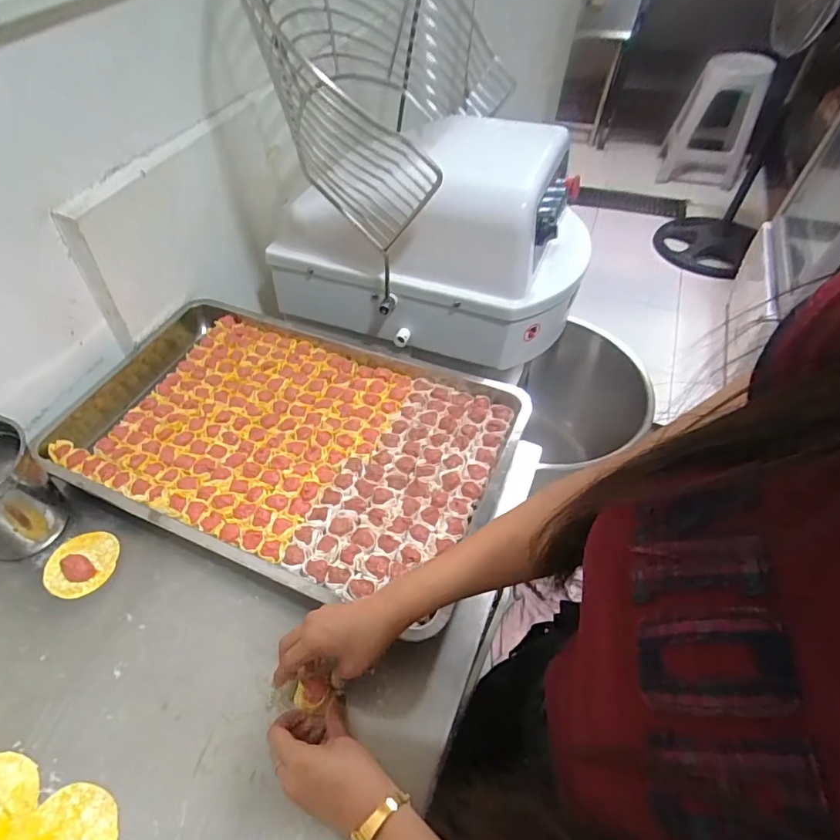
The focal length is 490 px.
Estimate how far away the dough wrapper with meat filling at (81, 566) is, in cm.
60.0
